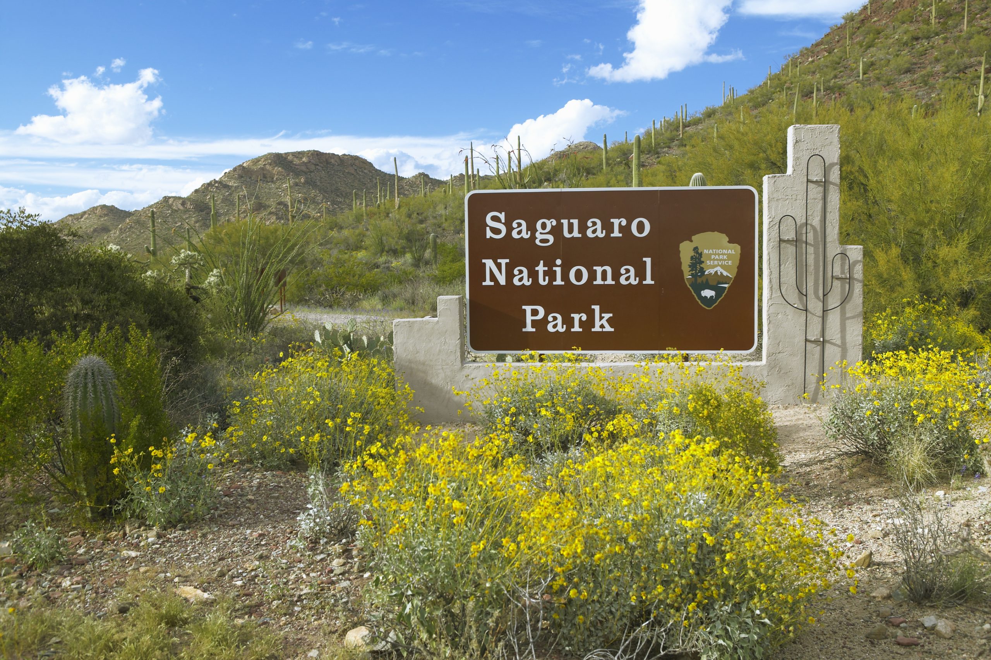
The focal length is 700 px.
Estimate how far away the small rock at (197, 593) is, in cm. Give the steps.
Edges: (176, 589), (212, 600)
Actual span ~ 20.8 cm
Span in the image = sqrt((212 - 176)**2 + (600 - 589)**2) = 38 px
Distance from the camera = focal length * actual span / span in the image = 700 * 20.8 / 38 = 383.2 cm
